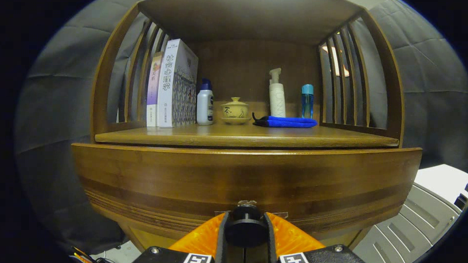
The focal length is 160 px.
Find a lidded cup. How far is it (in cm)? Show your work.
Position in the image: (235, 110)
Opposite edges: (222, 111), (248, 111)
Size in the image = 248 - 222 = 26 px
True size: about 6.9 cm
Depth = focal length * true size / size in the image = 160 * 6.9 / 26 = 42.5 cm
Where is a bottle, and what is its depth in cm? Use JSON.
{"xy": [205, 103], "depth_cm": 38.1}
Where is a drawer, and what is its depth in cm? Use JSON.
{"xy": [241, 184], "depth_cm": 15.5}
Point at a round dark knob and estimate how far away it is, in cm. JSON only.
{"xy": [245, 228], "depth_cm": 11.6}
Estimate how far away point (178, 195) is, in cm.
15.7
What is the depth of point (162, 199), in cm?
15.8
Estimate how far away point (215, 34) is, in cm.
41.4
